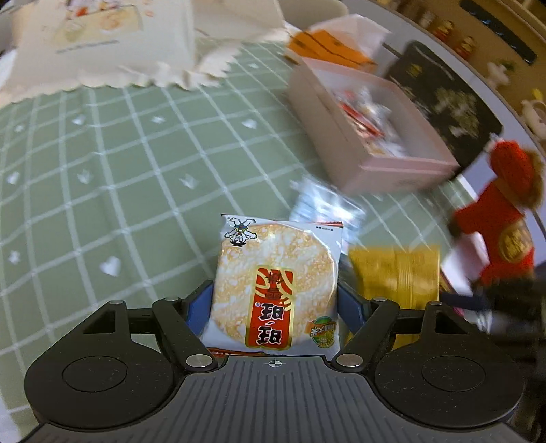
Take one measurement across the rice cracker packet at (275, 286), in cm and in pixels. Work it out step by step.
Physical size ≈ 6.7 cm
Opposite edges: (214, 284), (336, 289)
Size in the image = √((336 − 214)² + (289 − 284)²) = 122 px
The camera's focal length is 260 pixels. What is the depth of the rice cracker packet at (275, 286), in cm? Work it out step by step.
Distance = focal length × physical size / size in the image = 260 × 6.7 / 122 = 14.3 cm
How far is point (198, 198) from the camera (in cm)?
22.1
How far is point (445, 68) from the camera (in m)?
0.29
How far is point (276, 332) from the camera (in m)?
0.12
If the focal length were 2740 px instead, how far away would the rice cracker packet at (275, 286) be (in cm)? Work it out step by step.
Distance = focal length × physical size / size in the image = 2740 × 6.7 / 122 = 150.5 cm
